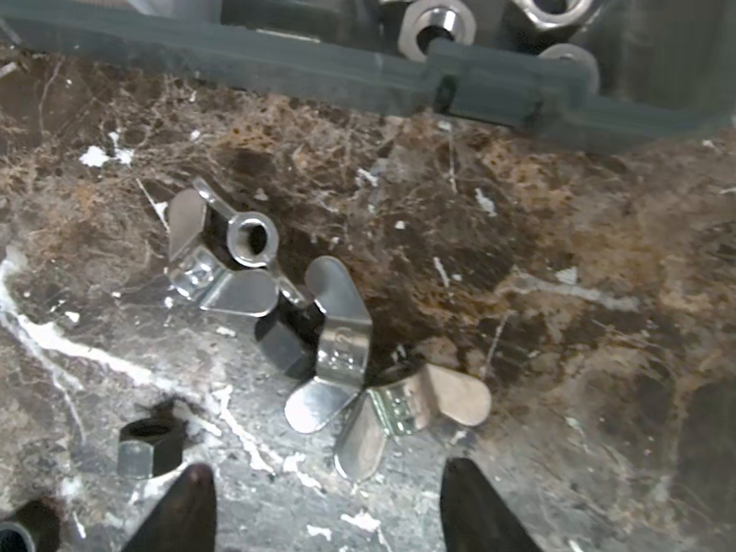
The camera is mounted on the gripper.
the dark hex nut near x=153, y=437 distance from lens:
15.1 centimetres
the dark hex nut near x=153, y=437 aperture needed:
2.0 centimetres
